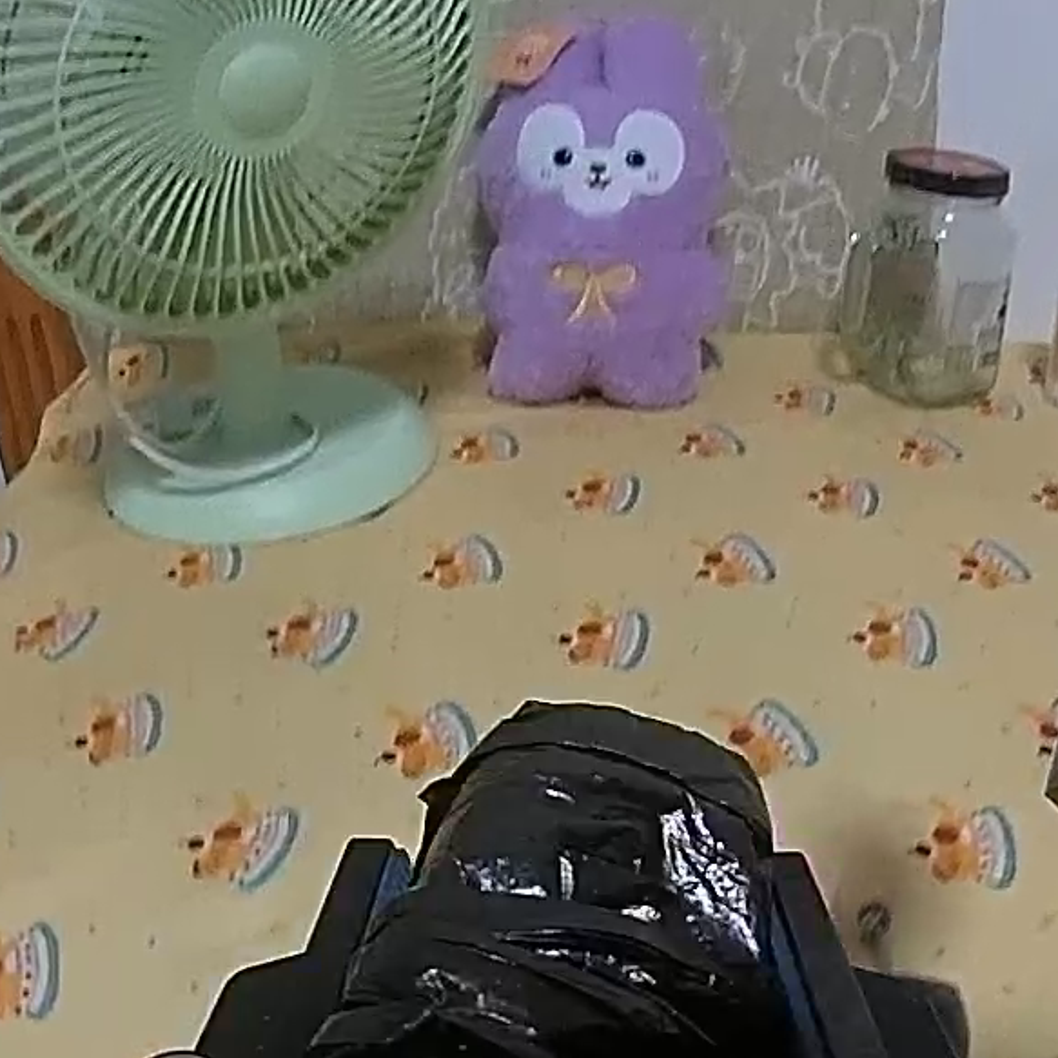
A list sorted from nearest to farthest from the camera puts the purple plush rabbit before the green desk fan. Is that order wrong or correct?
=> wrong
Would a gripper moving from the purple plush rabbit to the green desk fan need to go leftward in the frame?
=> yes
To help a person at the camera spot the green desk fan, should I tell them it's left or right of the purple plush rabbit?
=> left
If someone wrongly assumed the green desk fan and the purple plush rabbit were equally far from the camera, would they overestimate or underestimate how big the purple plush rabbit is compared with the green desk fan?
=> underestimate
